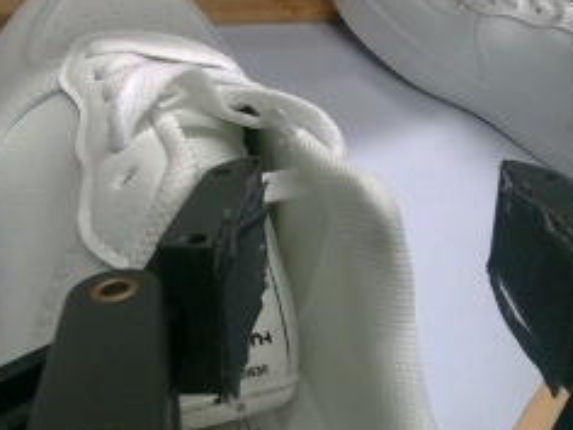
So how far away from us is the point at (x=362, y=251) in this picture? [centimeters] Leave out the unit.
12
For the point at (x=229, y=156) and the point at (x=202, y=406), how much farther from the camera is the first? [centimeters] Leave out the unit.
4
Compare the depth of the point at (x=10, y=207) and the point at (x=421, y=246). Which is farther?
point at (x=421, y=246)
